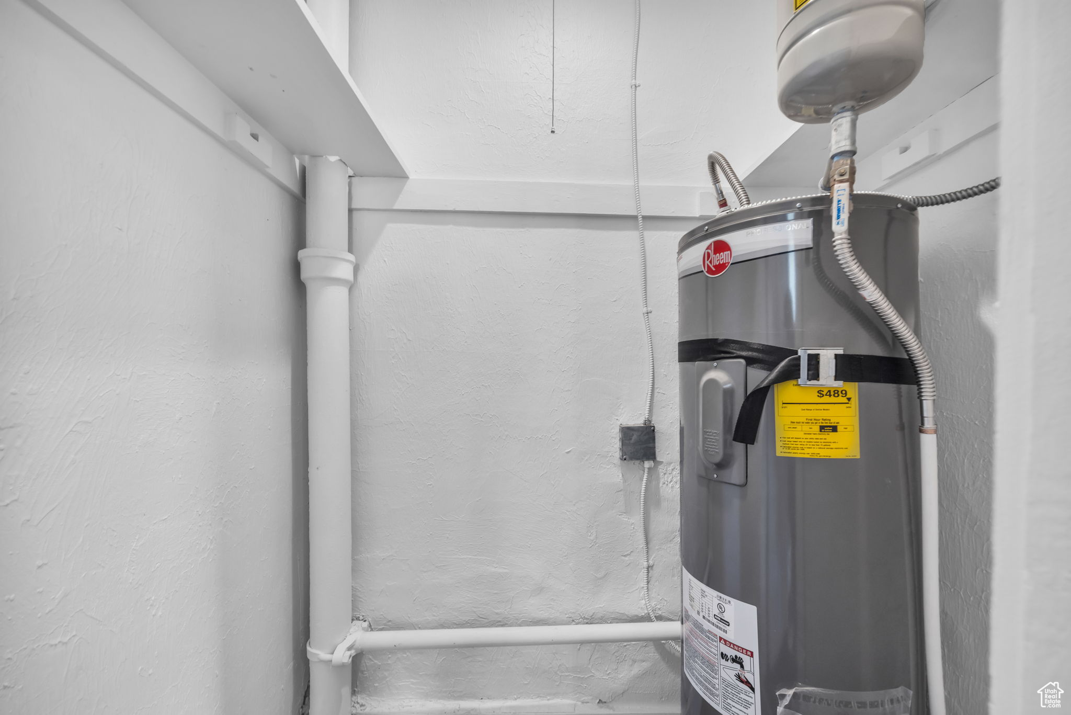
[request] How far into the scene is the corrugated flexible water line at 954,194, counting from the camera?
[reply] approx. 1011 mm
[request] For my depth test, please say which of the spot at 68,152 and the spot at 169,475 is the farther object.
[reply] the spot at 169,475
[request] How far into the scene is the black strap, counting from the camera?
[reply] approx. 957 mm
[request] Give me the range from the camera to the spot at 829,37.
[reply] approx. 904 mm
